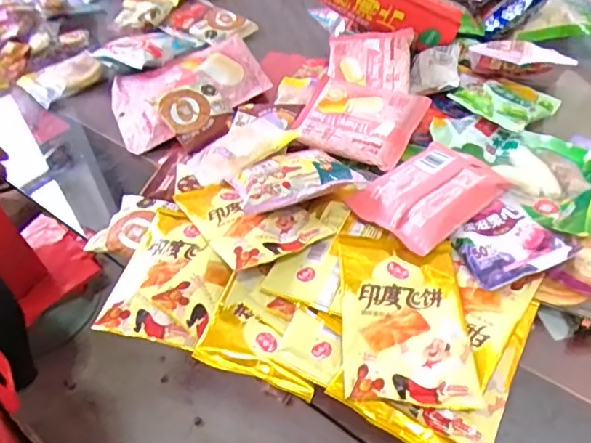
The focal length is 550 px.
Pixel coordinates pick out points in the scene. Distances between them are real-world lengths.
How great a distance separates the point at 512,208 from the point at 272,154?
24.4cm

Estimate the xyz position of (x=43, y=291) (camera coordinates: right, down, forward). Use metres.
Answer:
(-0.475, 0.132, 1.035)

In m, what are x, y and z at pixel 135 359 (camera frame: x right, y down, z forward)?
(-0.300, 0.260, 1.030)

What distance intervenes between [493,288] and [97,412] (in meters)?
0.77

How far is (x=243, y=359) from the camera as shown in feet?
1.49

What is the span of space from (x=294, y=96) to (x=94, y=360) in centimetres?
66.9

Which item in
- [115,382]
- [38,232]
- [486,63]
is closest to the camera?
[486,63]

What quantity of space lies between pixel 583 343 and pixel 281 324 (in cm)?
26.4

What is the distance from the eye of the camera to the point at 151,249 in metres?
0.54

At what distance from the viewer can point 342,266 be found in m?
0.48

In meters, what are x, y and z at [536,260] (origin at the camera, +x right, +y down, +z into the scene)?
(0.209, 0.034, 0.477)

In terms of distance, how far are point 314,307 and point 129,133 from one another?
1.247 ft

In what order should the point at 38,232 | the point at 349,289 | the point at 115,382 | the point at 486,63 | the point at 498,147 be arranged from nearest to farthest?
the point at 349,289
the point at 498,147
the point at 486,63
the point at 115,382
the point at 38,232

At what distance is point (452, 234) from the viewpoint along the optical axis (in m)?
0.50

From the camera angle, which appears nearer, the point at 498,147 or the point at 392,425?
the point at 392,425

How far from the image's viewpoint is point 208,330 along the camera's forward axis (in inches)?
18.58

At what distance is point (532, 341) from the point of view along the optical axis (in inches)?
19.07

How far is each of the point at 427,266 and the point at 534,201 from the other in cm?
15.1

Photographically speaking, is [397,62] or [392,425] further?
[397,62]

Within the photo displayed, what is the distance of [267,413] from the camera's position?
0.93 metres

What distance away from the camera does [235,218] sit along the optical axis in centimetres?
53.7

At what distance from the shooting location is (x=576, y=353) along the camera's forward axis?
478 mm

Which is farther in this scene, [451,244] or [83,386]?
[83,386]
